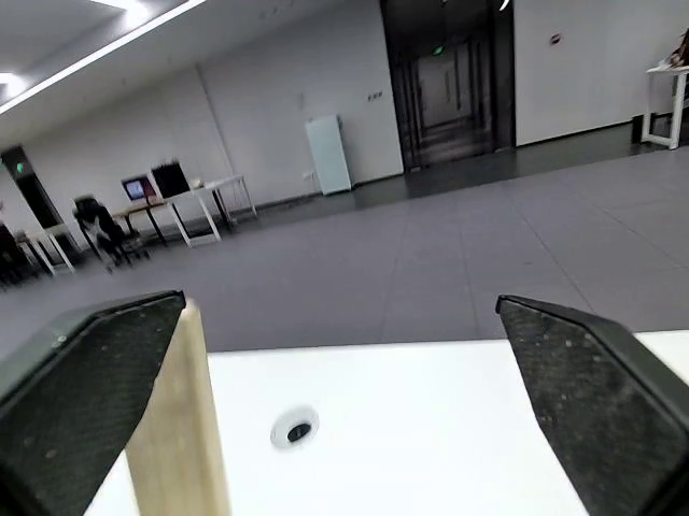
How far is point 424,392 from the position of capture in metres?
0.359

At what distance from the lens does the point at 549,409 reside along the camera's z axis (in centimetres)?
7.7

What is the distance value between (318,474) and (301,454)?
1.20 inches

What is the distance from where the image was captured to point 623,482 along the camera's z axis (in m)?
0.056

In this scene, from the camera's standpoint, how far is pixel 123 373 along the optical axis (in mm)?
72

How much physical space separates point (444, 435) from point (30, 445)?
32.1 centimetres

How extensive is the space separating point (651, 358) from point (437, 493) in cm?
26.4

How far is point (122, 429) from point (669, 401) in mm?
101

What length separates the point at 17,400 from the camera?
0.158ft

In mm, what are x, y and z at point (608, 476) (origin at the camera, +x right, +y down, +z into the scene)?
(49, 37, 60)

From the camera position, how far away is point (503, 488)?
10.04 inches

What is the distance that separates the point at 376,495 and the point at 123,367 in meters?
0.273

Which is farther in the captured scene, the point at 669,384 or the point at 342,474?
the point at 342,474

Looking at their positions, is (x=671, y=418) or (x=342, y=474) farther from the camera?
(x=342, y=474)

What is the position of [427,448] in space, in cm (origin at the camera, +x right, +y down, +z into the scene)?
(7.8, 15.8, 30.2)

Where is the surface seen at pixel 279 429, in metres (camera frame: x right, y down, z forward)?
(-0.071, 0.170, 0.366)

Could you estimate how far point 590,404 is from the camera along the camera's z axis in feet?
0.210

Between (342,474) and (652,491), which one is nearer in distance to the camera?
(652,491)

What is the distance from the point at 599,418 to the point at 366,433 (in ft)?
0.993

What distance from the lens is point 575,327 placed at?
68 mm

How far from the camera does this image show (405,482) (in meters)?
0.280
